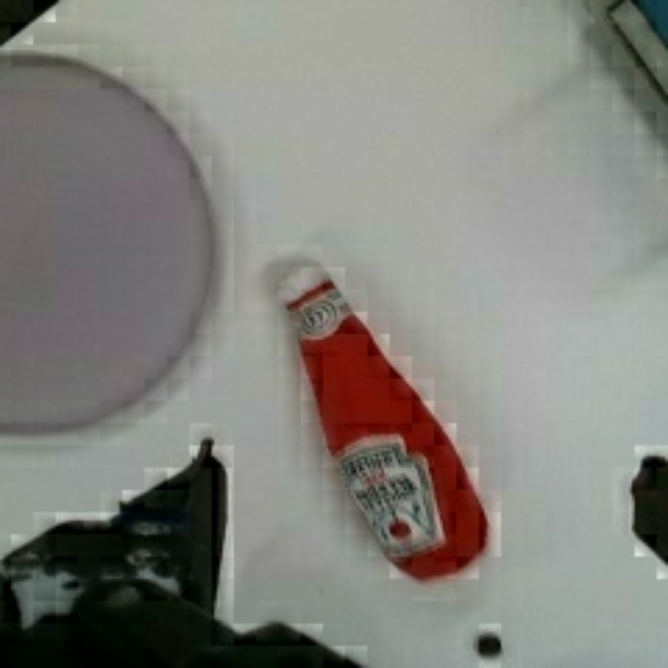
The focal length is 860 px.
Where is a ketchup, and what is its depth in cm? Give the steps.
Position in the image: (391, 446)
Edge pixels: (293, 274), (457, 568)
Apparent size = sqrt((457 - 293)^2 + (568 - 274)^2) = 337 px
Physical size ≈ 19.9 cm
Distance = focal length * physical size / apparent size = 860 * 19.9 / 337 = 50.8 cm
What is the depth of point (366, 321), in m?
0.534
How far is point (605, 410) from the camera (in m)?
0.549
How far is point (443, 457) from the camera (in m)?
0.505
